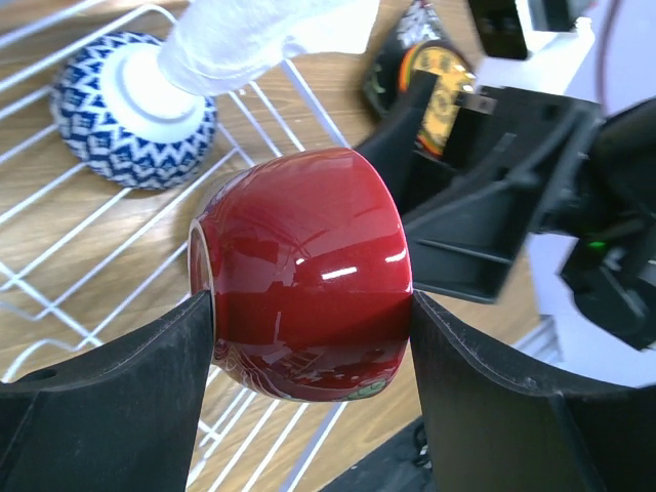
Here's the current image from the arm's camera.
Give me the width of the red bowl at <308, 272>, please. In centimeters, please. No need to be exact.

In reality, the red bowl at <308, 272> is 8 cm wide.

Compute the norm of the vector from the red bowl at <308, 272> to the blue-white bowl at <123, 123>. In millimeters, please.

Taking depth into account, the red bowl at <308, 272> and the blue-white bowl at <123, 123> are 202 mm apart.

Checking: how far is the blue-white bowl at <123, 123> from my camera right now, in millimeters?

Relative to the camera, the blue-white bowl at <123, 123> sits at a depth of 260 mm.

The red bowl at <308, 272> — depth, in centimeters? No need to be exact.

The red bowl at <308, 272> lies at roughly 13 cm from the camera.

